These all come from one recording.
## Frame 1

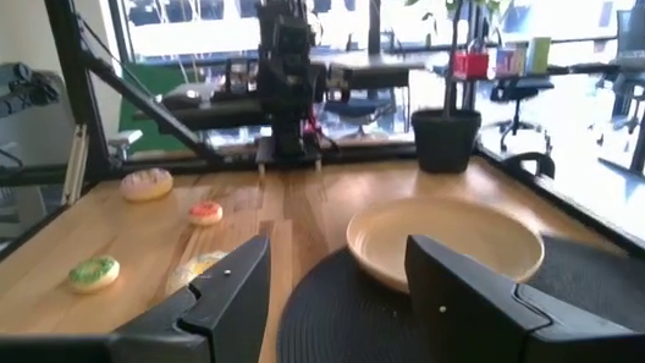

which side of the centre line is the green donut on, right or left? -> left
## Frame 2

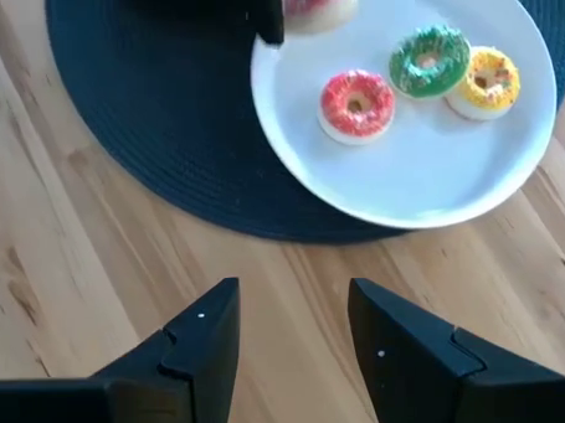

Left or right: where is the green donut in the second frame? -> right
